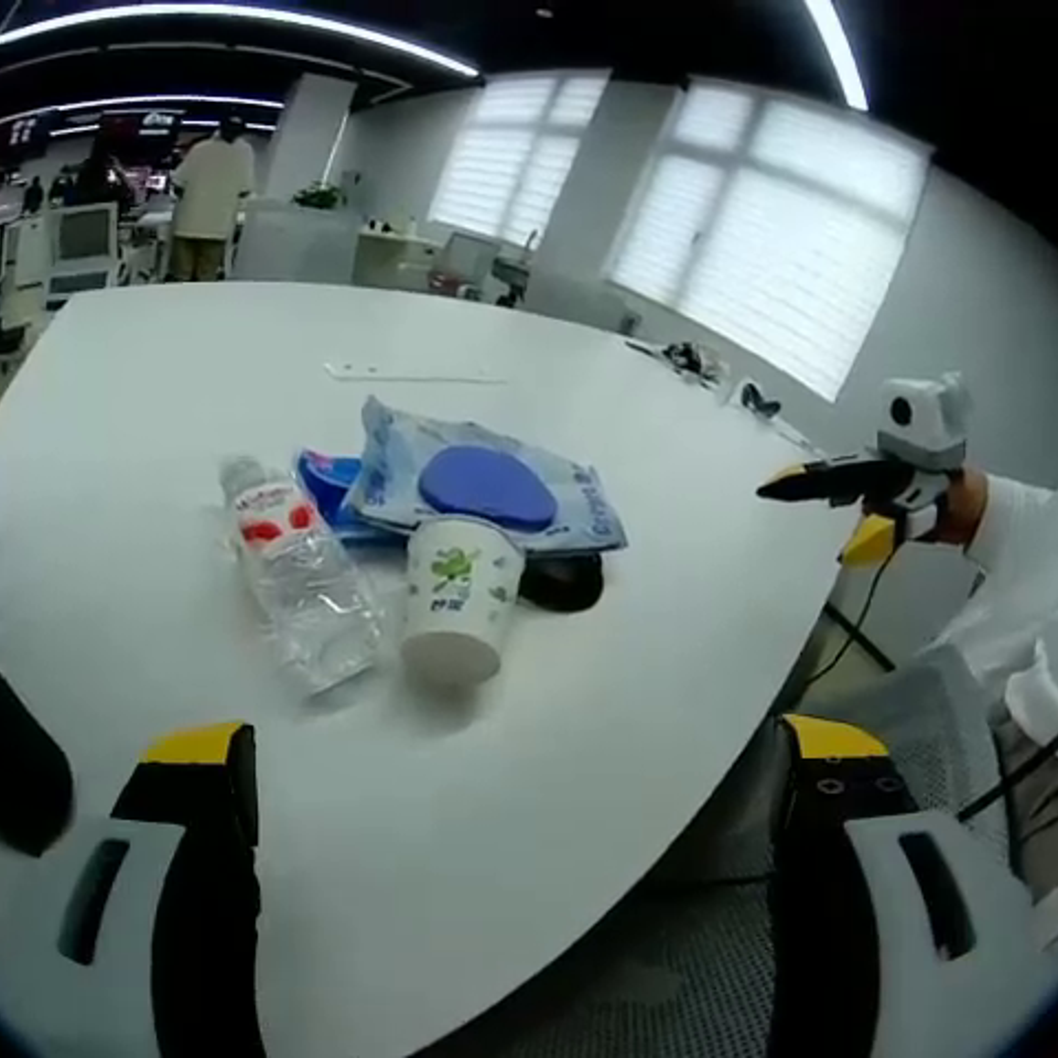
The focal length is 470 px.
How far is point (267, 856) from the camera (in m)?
0.141
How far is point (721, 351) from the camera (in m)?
2.350
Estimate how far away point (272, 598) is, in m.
0.214
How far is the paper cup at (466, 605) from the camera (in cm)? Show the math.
Actual size ~ 5.6 cm
Endpoints: (408, 601), (511, 609)
Apparent size = sqrt((511 - 408)**2 + (609 - 601)**2) = 103 px
Distance = focal length * actual size / apparent size = 470 * 5.6 / 103 = 25.6 cm
